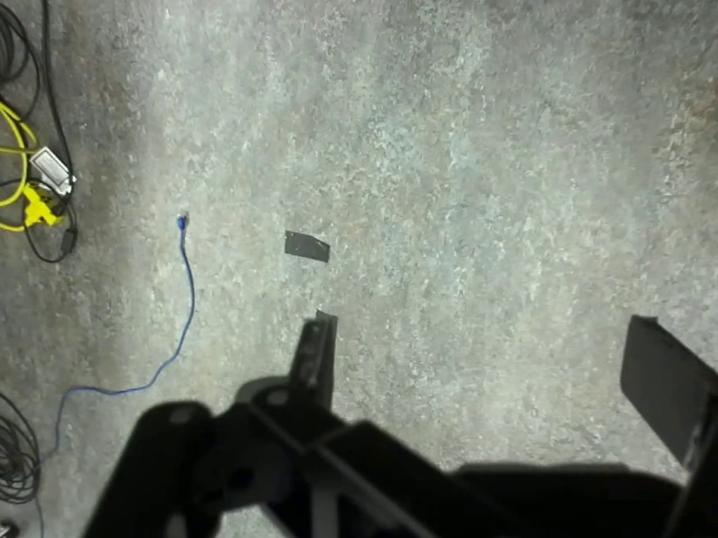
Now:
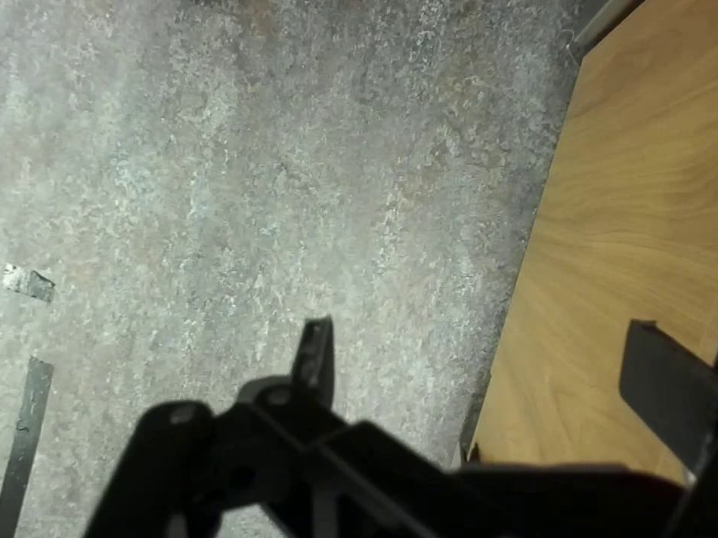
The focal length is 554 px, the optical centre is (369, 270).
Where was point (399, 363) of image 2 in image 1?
[691, 293]
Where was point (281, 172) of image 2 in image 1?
[545, 110]
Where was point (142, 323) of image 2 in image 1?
[413, 273]
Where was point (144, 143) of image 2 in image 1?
[399, 102]
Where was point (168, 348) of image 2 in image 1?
[440, 295]
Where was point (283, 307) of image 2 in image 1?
[555, 247]
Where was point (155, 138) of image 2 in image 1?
[409, 96]
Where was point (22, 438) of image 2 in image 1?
hidden
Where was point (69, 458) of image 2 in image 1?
[360, 394]
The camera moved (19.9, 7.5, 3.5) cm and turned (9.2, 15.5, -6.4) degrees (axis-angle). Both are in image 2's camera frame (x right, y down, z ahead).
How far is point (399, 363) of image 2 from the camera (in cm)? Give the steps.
Same point in image 1: (691, 293)
Lens distortion: small
Without the rotation = (691, 293) rotated by (-9.2, -15.5, 6.4) degrees = (510, 402)
Parallax in x = 510 - 399 = 111 px
Pixels from centre = 510 - 369 = 141 px
Depth = (focal length * move right - pixels from centre * move ahead) / parallax = (554 * 19.9 - 141 * 3.5) / 111 = (11024.6 - 493.5) / 111 = 10531.1 / 111 = 94.9 cm
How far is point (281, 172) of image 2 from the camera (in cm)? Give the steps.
Same point in image 1: (545, 110)
Lens distortion: small
Without the rotation = (545, 110) rotated by (-9.2, -15.5, 6.4) degrees = (397, 219)
Parallax in x = 397 - 281 = 116 px
Pixels from centre = 397 - 369 = 28 px
Depth = (focal length * move right - pixels from centre * move ahead) / parallax = (554 * 19.9 - 28 * 3.5) / 116 = (11024.6 - 98) / 116 = 10926.6 / 116 = 94.2 cm
